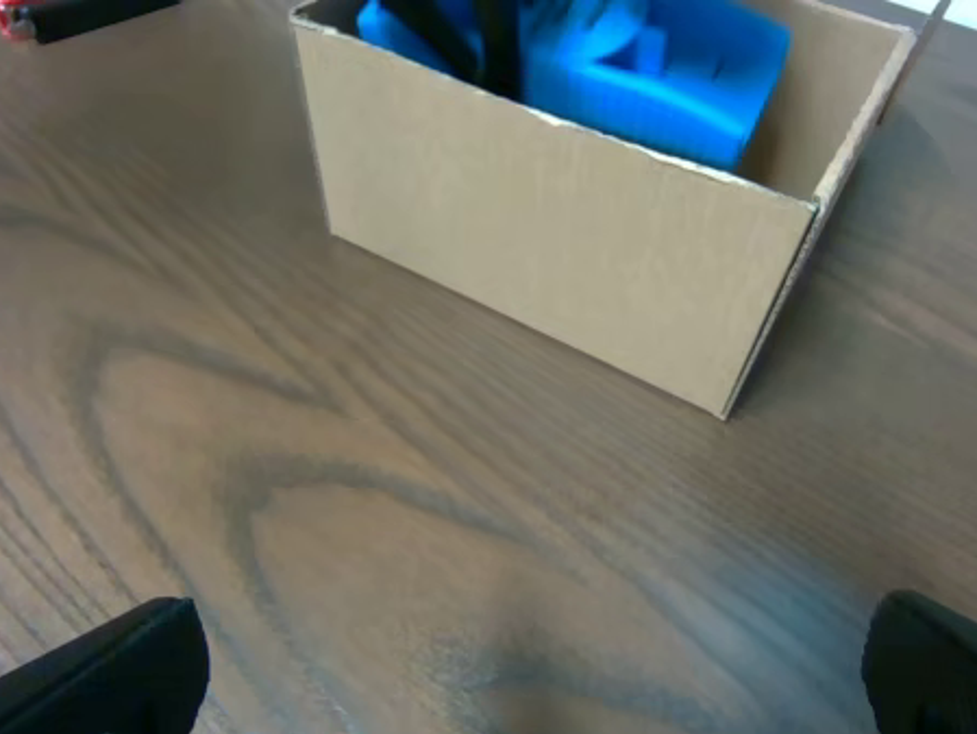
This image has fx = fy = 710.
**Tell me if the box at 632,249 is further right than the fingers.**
Yes.

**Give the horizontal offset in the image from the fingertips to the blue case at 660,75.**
Right 1.7 inches.

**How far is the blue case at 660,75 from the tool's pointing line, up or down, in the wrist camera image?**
Up 2.7 inches.

